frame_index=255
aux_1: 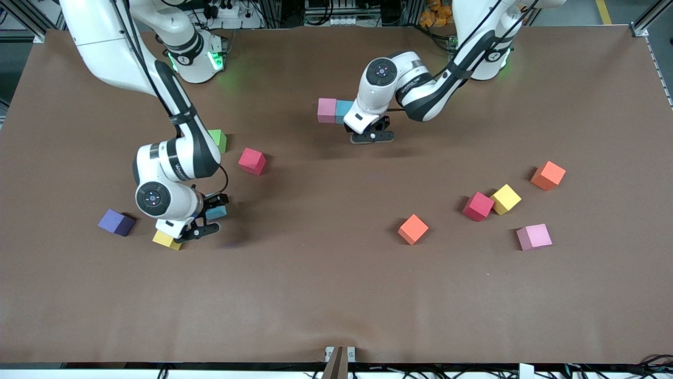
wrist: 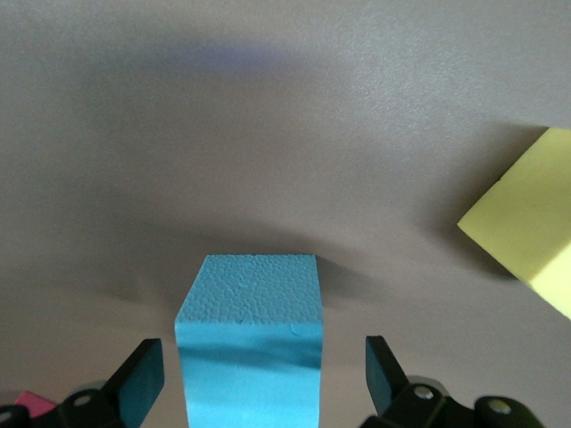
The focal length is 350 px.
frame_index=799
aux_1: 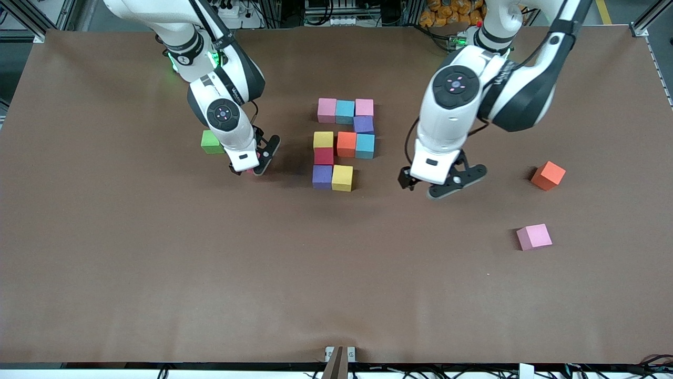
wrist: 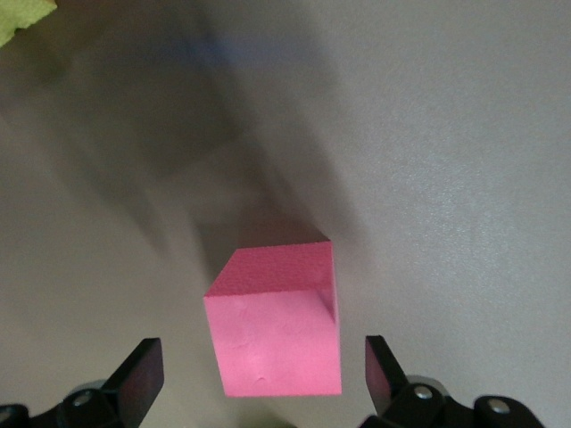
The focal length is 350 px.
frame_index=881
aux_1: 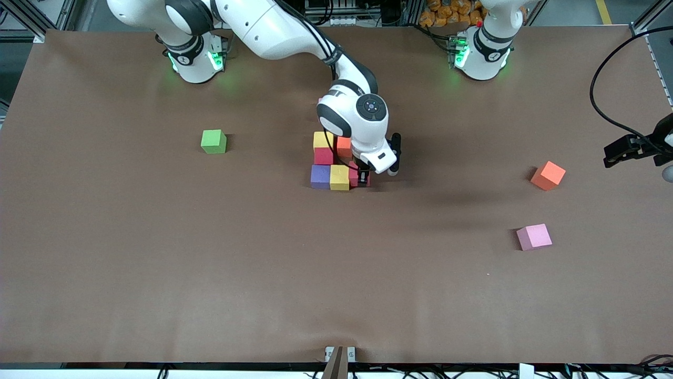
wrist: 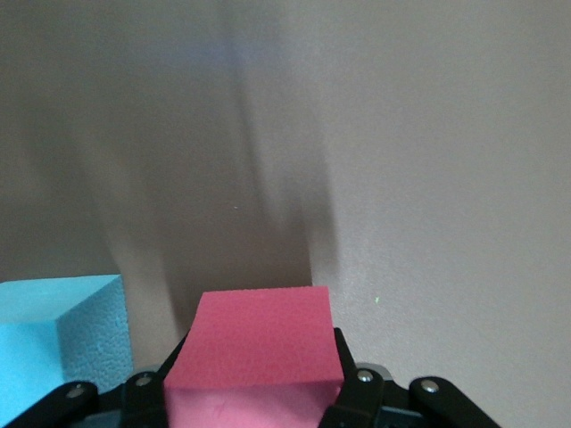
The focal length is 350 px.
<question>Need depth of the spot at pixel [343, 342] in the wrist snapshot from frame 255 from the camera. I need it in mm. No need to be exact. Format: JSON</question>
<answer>{"value_mm": 209}</answer>
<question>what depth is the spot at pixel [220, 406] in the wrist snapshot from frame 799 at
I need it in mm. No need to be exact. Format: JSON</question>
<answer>{"value_mm": 254}</answer>
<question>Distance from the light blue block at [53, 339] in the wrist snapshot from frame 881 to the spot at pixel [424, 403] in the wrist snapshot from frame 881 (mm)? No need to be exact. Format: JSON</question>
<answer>{"value_mm": 129}</answer>
